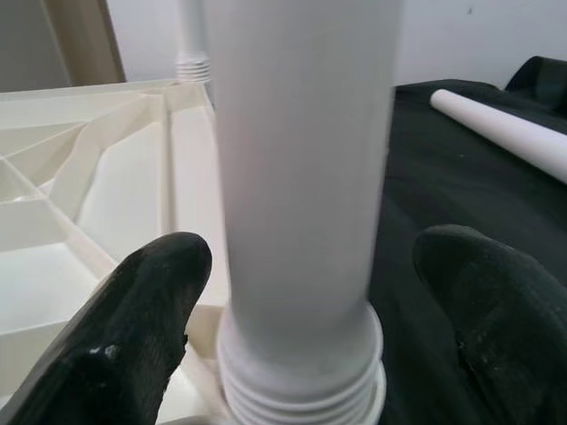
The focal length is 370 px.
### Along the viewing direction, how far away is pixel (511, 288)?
6.6 cm

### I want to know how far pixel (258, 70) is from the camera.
6.6 cm

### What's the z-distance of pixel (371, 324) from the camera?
10.4 cm

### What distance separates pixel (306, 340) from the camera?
9.1 cm

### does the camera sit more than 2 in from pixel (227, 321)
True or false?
True

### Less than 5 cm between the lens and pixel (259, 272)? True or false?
False

